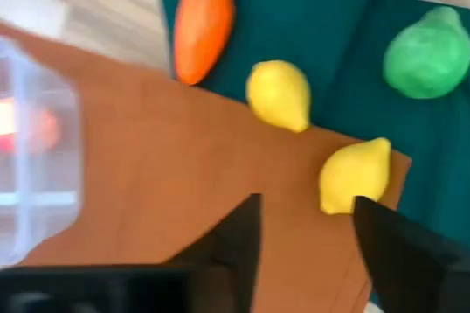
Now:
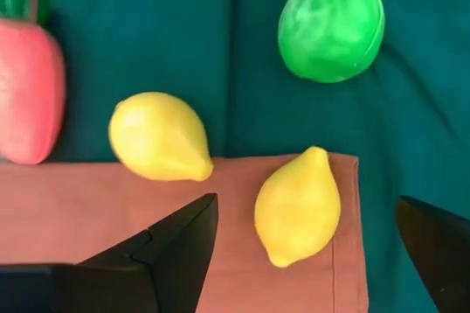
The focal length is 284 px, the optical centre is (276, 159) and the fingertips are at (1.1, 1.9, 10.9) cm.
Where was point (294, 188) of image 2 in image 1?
[356, 162]
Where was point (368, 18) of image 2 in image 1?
[456, 60]
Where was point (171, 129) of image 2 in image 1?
[290, 91]
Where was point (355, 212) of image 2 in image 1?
[395, 196]
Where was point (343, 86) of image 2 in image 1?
[421, 103]
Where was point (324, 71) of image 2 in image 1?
[410, 86]
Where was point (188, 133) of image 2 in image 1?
[300, 97]
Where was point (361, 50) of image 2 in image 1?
[443, 79]
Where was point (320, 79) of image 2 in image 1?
[405, 92]
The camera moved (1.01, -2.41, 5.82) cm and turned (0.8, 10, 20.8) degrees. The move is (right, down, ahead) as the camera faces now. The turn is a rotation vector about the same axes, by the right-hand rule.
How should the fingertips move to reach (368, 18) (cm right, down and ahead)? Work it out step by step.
Same point in image 1: (456, 60)
Lens distortion: small, but the parallax is too slight for a reliable depth
Depth ≈ 12.1 cm
Right of the camera = (x - centre x) · depth / focal length = (368 - 276) · 12.1 / 284 = 3.9 cm
Down from the camera = (y - centre y) · depth / focal length = (18 - 159) · 12.1 / 284 = -6.0 cm
Offset = (right, down, depth) - fingertips = (3.9, -6.0, 12.1) - (1.1, 1.9, 10.9) = (2.8, -7.9, 1.2) cm
Between the fingers? no
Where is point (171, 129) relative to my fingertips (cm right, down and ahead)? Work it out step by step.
Same point in image 1: (290, 91)
Lens distortion: small
Corrected for the turn = (290, 91) rotated by (-0.8, -10, -20.8) degrees = (217, 103)
Parallax in x = 217 - 171 = 46 px
Pixels from centre = 217 - 276 = -59 px
Depth = (focal length · move right - pixels from centre · move ahead) / parallax = (284 · 1.01 - (-59) · 5.82) / 46 = (286.84 - (-343.38)) / 46 = 630.22 / 46 = 13.7 cm
Right of the camera = (x - centre x) · depth / focal length = (171 - 276) · 13.7 / 284 = -5.1 cm
Down from the camera = (y - centre y) · depth / focal length = (129 - 159) · 13.7 / 284 = -1.4 cm
Offset = (right, down, depth) - fingertips = (-5.1, -1.4, 13.7) - (1.1, 1.9, 10.9) = (-6.2, -3.3, 2.8) cm
Between the fingers? no
